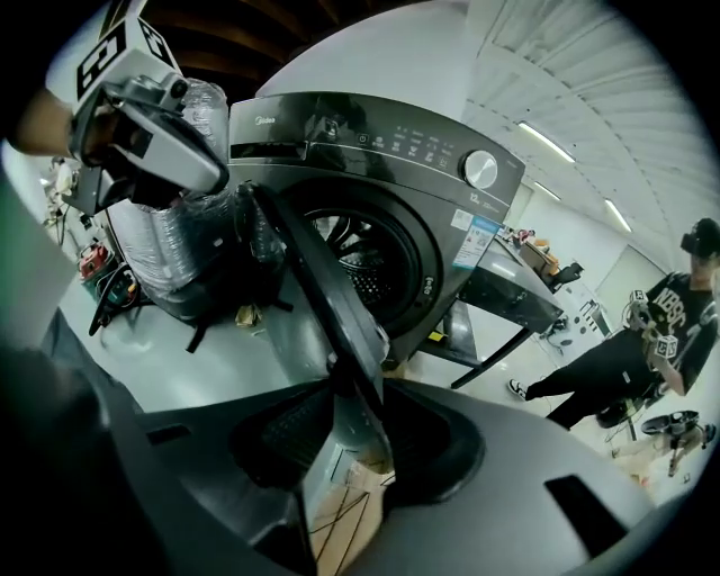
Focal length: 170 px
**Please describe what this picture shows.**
The picture shows a wide-angle view of a dark front-loading washing machine with its door open in a bright indoor workspace, with a gripper device held at the upper left and a person in dark clothing standing at the right.

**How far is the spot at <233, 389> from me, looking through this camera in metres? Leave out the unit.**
0.559

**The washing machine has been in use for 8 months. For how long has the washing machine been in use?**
The washing machine has been in use for 8 months.

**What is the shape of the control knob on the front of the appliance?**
The control knob is round.

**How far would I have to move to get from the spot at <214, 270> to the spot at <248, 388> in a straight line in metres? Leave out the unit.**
0.575

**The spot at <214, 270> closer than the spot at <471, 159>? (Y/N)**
N

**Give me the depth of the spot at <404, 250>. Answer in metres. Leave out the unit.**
0.340

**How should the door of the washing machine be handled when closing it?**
The door should be swung gently on its hinge and pressed until it latches, without forcing it.

